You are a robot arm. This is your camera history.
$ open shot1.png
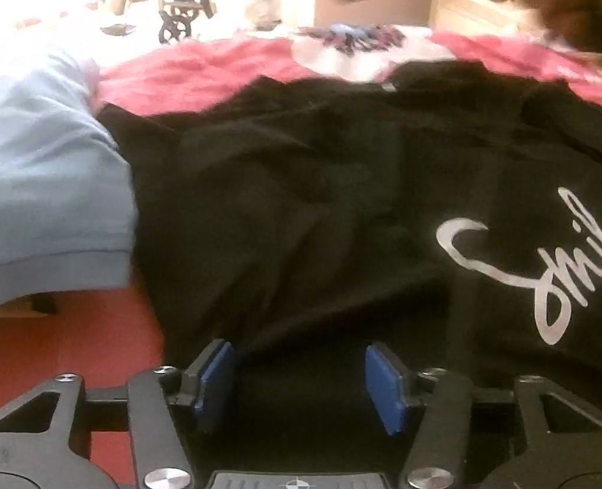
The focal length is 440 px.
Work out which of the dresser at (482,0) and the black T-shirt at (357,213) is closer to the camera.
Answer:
The black T-shirt.
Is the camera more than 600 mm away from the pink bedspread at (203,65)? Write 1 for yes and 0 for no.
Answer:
0
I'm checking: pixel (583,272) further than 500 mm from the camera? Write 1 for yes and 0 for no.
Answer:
0
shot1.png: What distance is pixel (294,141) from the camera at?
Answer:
The camera is 274 mm from pixel (294,141).
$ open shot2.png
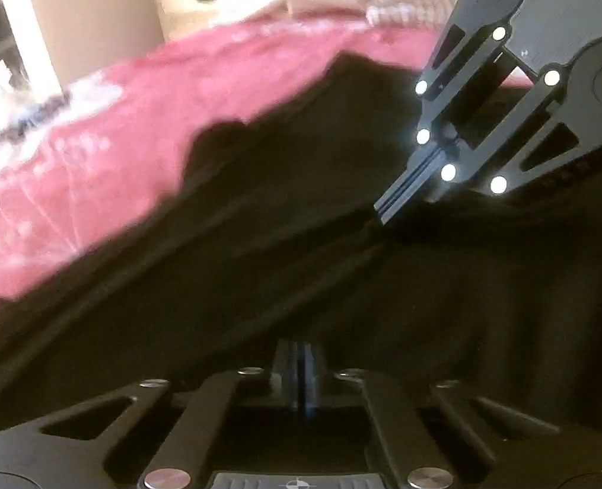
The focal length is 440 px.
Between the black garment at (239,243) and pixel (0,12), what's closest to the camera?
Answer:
It looks like the black garment at (239,243) is nearer.
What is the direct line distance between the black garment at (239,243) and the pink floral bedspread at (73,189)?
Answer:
My estimate is 156 mm.
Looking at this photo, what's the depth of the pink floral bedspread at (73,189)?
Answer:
It's roughly 285 mm from the lens.
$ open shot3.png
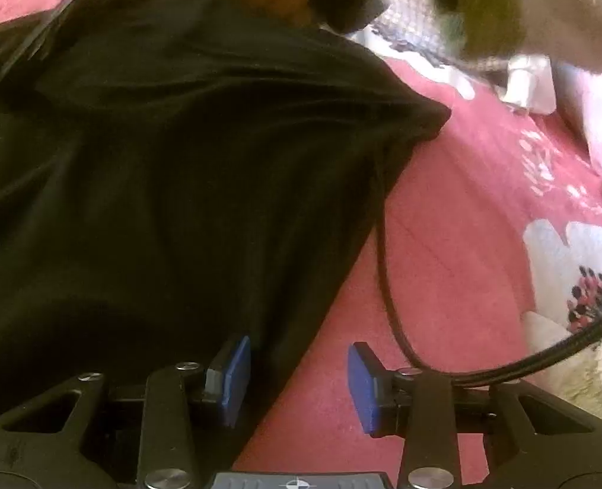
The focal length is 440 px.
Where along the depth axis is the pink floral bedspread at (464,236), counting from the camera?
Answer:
I'd estimate 279 mm.
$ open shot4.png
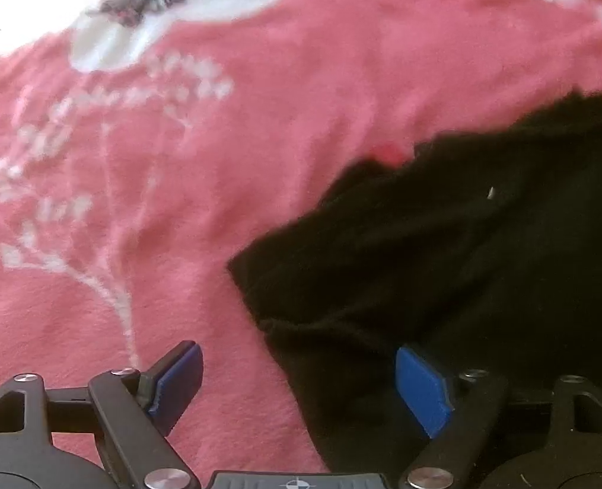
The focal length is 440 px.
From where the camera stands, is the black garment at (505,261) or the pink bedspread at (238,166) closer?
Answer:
The black garment is nearer the lens.
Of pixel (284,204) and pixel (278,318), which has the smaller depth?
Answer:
Pixel (278,318).
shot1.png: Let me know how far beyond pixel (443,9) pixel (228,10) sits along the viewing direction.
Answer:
My estimate is 195 mm.
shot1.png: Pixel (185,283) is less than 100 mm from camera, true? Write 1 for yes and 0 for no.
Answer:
0
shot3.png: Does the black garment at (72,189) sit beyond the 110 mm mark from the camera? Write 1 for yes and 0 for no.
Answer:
1
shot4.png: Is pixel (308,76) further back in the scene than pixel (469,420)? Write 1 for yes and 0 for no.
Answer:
1
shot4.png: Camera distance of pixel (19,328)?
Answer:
Its depth is about 183 mm.
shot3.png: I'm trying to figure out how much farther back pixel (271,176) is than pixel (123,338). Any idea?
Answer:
77 mm.
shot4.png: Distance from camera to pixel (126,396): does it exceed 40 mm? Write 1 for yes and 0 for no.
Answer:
1
